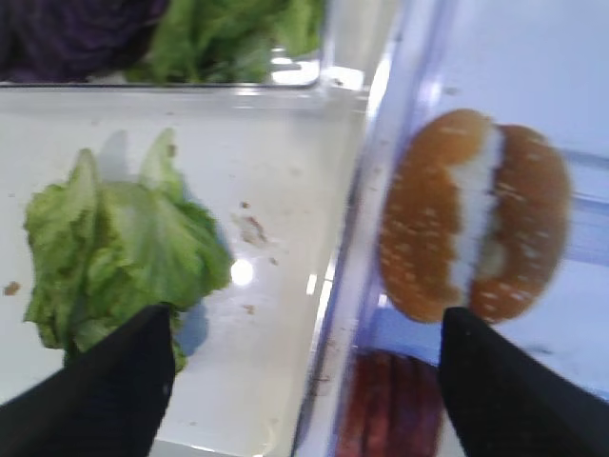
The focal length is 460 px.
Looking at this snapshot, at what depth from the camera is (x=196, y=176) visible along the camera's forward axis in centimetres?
26.6

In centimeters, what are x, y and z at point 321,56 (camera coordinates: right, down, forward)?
(0.7, -8.4, 24.9)

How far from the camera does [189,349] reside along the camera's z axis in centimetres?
28.3

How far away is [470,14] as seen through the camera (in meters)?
0.241

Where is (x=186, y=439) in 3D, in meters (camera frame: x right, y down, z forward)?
(-0.075, 0.140, 0.292)

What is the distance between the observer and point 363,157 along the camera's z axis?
0.841ft

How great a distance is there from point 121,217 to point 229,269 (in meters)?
0.067

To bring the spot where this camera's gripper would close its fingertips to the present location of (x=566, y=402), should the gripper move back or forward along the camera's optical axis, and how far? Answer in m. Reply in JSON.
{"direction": "back", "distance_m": 0.043}

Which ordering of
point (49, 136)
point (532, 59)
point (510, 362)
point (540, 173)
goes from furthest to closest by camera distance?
point (49, 136) → point (532, 59) → point (540, 173) → point (510, 362)

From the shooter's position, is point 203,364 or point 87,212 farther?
point 203,364

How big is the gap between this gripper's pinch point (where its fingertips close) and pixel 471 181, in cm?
8.7

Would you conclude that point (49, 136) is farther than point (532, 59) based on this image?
Yes

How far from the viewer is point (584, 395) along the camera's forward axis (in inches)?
3.09

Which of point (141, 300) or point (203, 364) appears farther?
point (203, 364)

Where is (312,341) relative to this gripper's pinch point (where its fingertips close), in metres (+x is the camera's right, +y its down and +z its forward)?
(0.003, 0.042, 0.156)

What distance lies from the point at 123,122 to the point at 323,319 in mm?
161

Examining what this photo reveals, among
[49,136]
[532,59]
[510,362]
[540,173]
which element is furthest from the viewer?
[49,136]

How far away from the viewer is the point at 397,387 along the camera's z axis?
0.225m

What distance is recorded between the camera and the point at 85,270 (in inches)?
9.81

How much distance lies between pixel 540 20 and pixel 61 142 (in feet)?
0.882

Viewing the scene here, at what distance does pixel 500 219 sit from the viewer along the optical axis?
17.7cm

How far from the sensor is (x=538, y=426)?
0.073m

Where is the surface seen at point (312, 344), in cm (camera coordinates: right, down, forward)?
(0.3, 7.7, 27.5)

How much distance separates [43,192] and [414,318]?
8.20 inches

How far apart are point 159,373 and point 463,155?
0.125 meters

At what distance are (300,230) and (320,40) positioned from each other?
102 mm

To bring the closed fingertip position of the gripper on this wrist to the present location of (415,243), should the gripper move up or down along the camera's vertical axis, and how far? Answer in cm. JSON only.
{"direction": "up", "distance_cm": 2.2}
